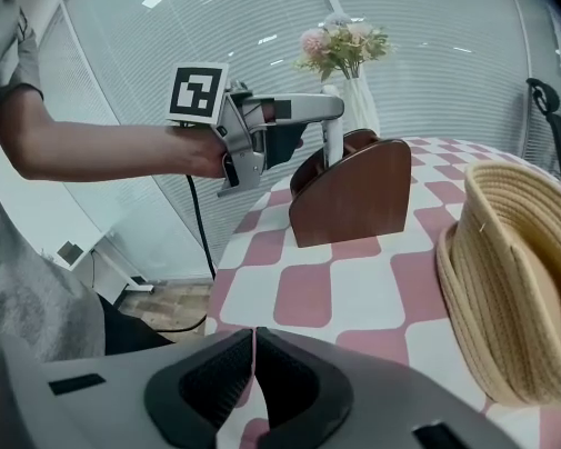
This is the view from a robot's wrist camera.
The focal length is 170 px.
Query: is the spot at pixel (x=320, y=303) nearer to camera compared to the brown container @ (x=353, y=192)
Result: Yes.
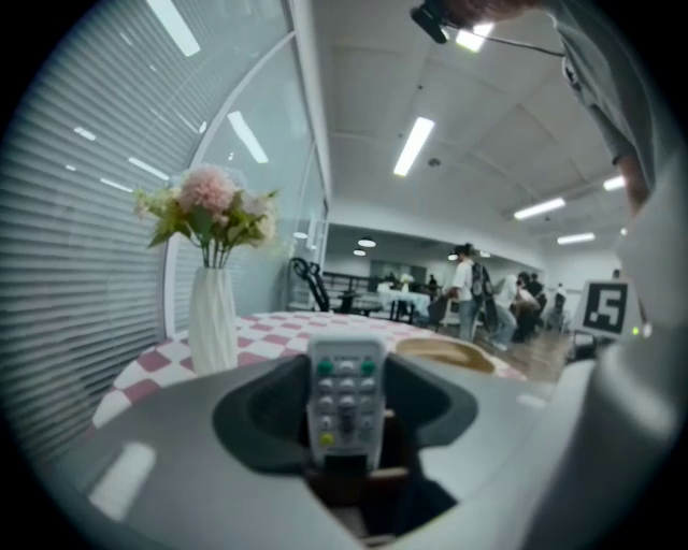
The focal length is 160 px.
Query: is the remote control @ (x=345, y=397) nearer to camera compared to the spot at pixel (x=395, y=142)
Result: Yes.
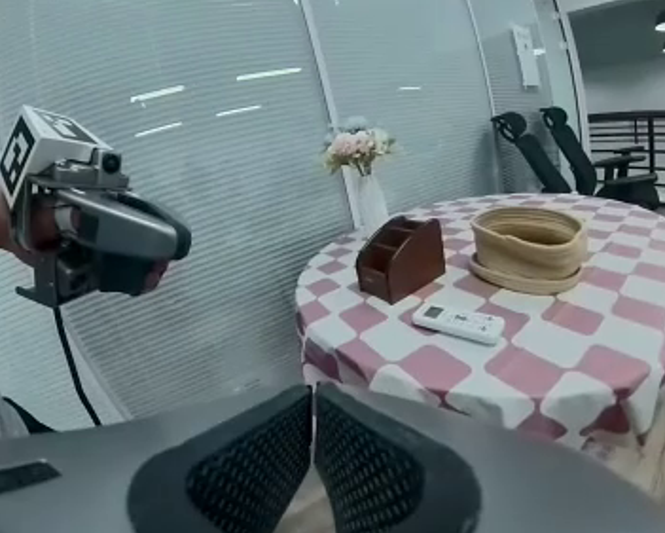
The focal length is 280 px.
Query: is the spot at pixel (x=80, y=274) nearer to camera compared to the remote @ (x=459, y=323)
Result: Yes.
